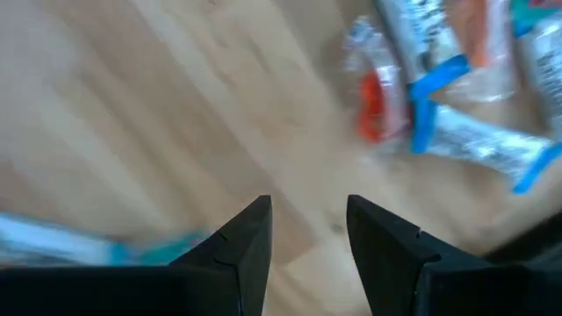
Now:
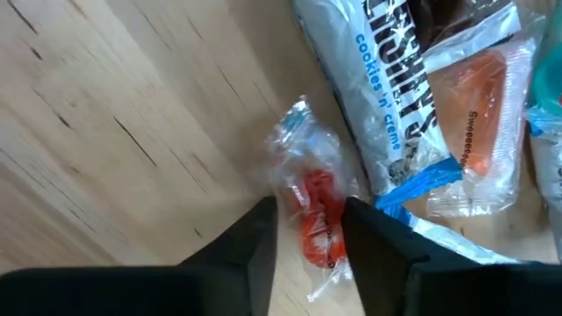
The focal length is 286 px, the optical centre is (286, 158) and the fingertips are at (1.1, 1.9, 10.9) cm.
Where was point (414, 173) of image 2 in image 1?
[435, 63]
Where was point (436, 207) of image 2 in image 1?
[456, 96]
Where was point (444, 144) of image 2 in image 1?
[456, 41]
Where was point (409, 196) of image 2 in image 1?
[434, 87]
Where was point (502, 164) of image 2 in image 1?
[498, 58]
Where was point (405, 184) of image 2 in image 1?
[430, 75]
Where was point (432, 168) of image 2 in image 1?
[448, 62]
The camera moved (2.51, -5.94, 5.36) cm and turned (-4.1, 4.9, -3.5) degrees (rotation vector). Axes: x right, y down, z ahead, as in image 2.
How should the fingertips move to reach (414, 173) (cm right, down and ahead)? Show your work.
In image 1: (435, 63)
Lens distortion: small
Without the rotation = (435, 63) rotated by (4.1, -4.9, 3.5) degrees = (414, 53)
Shift in y = 53 - 173 = -120 px
Pixels from centre = 53 - 158 = -105 px
Depth = (focal length × move down - pixels from centre × move ahead) / shift = (286 × (-5.94) - (-105) × 5.36) / (-120) = (-1698.84 - (-562.8)) / (-120) = -1136.04 / (-120) = 9.5 cm
Right of the camera = (x - centre x) × depth / focal length = (414 - 286) × 9.5 / 286 = 4.3 cm
Down from the camera = (y - centre y) × depth / focal length = (173 - 158) × 9.5 / 286 = 0.5 cm
From the fingertips = (right, down, depth) - fingertips = (4.3, 0.5, 9.5) - (1.1, 1.9, 10.9) = (3.2, -1.4, -1.4) cm
Between the fingers? maybe
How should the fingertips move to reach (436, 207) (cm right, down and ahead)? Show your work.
In image 1: (456, 96)
Lens distortion: small
Without the rotation = (456, 96) rotated by (4.1, -4.9, 3.5) degrees = (431, 87)
Shift in y = 87 - 207 = -120 px
Pixels from centre = 87 - 158 = -71 px
Depth = (focal length × move down - pixels from centre × move ahead) / shift = (286 × (-5.94) - (-71) × 5.36) / (-120) = (-1698.84 - (-380.56)) / (-120) = -1318.28 / (-120) = 11.0 cm
Right of the camera = (x - centre x) × depth / focal length = (436 - 286) × 11.0 / 286 = 5.8 cm
Down from the camera = (y - centre y) × depth / focal length = (207 - 158) × 11.0 / 286 = 1.9 cm
From the fingertips = (right, down, depth) - fingertips = (5.8, 1.9, 11.0) - (1.1, 1.9, 10.9) = (4.7, 0.0, 0.1) cm
Between the fingers? maybe
